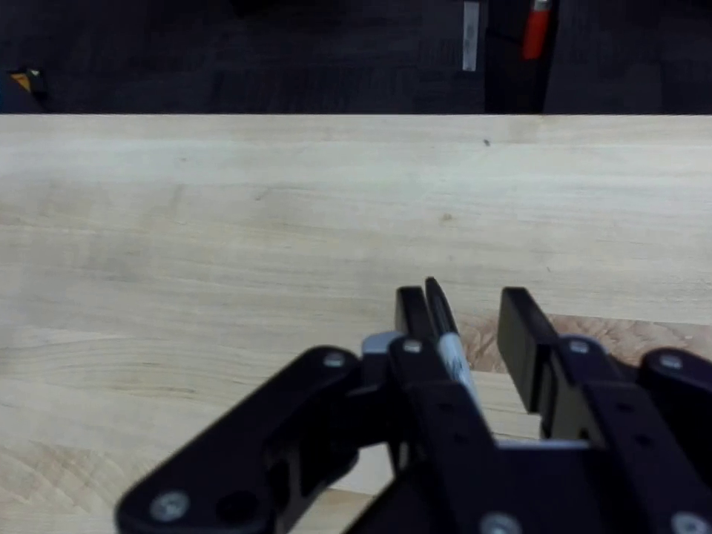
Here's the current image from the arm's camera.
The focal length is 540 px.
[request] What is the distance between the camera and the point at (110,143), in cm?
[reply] about 48.6 centimeters
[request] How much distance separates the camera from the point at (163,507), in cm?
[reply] about 8.0 centimeters
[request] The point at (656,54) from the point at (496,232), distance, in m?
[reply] about 1.297 meters
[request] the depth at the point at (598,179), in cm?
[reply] about 38.4 centimeters
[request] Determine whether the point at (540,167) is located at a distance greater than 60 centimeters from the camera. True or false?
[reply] false
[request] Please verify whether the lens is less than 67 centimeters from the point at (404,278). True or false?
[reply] true
